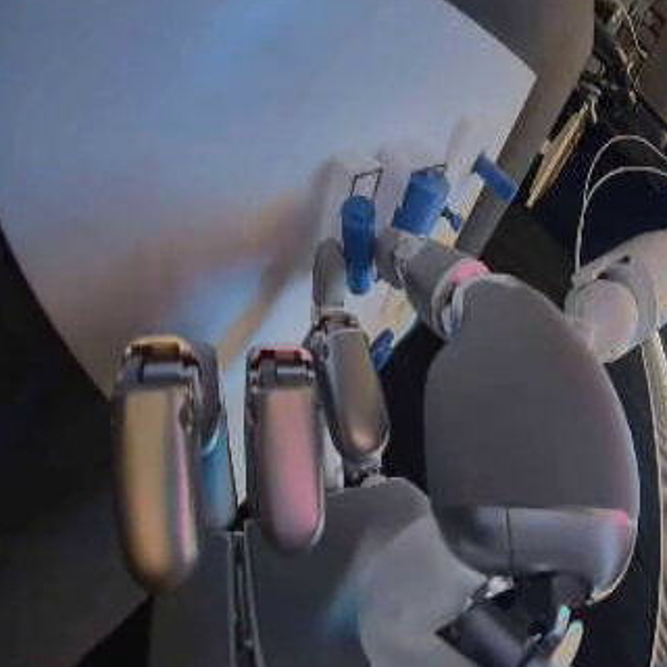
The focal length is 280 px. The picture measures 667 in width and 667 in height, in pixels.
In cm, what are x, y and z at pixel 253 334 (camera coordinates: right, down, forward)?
(-4.3, 0.1, 14.8)

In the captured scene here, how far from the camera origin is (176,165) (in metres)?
0.070

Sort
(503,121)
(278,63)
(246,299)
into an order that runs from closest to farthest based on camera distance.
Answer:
1. (278,63)
2. (246,299)
3. (503,121)

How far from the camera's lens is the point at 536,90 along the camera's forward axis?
0.232m

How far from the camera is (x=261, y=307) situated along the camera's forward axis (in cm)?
14.0

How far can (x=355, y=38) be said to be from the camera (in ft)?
0.258

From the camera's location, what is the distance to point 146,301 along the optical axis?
88 millimetres

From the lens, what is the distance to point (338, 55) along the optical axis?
80 mm

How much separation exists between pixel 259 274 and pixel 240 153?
49 mm

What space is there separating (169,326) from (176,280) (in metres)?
0.017

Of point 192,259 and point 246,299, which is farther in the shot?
point 246,299

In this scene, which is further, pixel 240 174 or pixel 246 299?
pixel 246 299

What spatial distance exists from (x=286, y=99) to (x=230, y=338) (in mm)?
91

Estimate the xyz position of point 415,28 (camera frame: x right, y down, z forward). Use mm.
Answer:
(30, -106, 88)

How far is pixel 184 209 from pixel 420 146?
13.3cm

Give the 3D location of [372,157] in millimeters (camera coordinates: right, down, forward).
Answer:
(17, -70, 127)

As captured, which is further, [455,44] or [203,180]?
[455,44]

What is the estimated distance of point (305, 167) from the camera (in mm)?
105

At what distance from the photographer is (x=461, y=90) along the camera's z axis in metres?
0.137

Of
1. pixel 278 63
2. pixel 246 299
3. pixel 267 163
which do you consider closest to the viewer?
pixel 278 63

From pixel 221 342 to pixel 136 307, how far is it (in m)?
0.050

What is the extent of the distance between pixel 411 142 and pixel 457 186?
105mm

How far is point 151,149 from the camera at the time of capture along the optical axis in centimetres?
6.2
